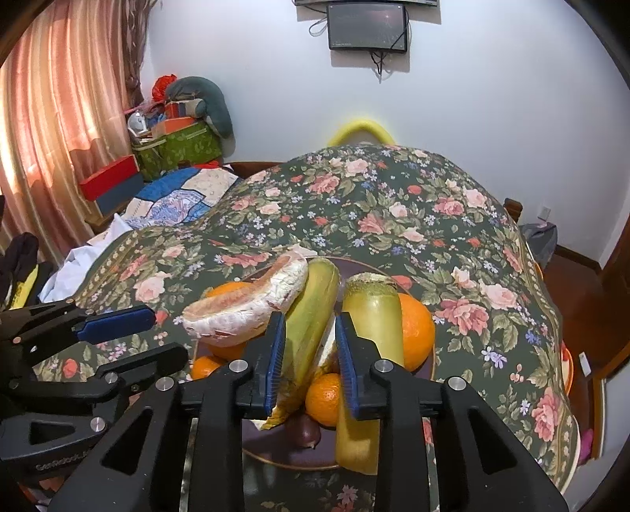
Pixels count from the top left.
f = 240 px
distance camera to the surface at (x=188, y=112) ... 1210mm
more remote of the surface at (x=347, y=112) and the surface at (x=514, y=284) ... the surface at (x=347, y=112)
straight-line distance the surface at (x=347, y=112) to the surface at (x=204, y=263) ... 1232mm
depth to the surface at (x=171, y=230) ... 363mm
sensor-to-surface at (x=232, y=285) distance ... 182mm
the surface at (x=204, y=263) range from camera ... 273mm
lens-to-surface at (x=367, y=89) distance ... 1010mm
